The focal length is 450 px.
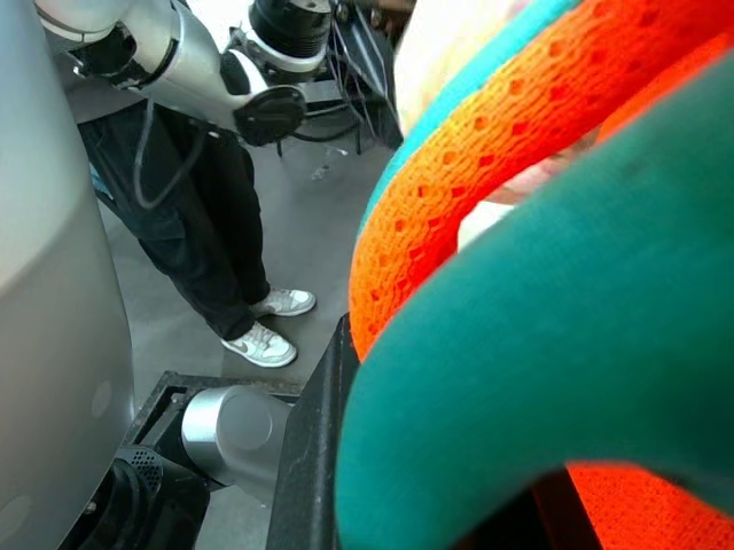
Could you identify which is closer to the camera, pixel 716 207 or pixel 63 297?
pixel 716 207

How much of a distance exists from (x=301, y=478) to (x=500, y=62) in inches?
2.47

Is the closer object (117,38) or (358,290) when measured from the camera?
(358,290)

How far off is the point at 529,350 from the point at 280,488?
4.6cm

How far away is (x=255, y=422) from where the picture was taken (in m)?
0.398

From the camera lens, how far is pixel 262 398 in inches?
16.36

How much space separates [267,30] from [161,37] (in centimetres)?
8.3

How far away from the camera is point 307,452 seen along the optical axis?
6.5cm

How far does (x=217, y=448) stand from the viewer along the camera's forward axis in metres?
0.373

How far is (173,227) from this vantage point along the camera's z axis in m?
0.859

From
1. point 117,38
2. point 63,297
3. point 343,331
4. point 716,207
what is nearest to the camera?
point 716,207

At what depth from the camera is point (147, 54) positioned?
0.295m

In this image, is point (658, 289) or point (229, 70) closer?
point (658, 289)

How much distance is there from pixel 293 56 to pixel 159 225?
0.595m

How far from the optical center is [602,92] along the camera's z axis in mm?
56

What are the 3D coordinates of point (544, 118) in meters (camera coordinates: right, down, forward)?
(0.023, -0.020, 0.057)

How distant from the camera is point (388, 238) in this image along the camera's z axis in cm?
6.1

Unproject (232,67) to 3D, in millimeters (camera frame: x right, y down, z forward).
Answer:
(-100, -162, 348)

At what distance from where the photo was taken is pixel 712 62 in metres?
0.050

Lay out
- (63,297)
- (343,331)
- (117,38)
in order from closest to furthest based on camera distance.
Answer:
(343,331), (63,297), (117,38)

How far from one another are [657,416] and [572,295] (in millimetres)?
20

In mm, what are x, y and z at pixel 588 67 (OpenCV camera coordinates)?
(28, -26, 55)

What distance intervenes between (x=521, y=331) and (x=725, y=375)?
26 mm
